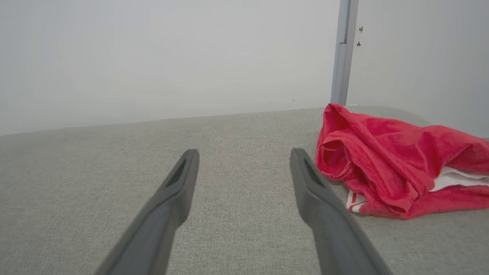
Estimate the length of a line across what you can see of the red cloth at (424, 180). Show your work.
Actual size ~ 9.7 cm
Edges: (417, 216), (436, 125)
Apparent size = sqrt((436 - 417)**2 + (216 - 125)**2) = 93 px
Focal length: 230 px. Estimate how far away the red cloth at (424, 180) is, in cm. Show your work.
Distance from the camera = focal length * actual size / apparent size = 230 * 9.7 / 93 = 24.0 cm
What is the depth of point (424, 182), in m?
0.215
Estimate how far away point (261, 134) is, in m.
0.374
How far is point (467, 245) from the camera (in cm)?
18.9
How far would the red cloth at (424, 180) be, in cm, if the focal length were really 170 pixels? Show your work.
Distance from the camera = focal length * actual size / apparent size = 170 * 9.7 / 93 = 17.7 cm
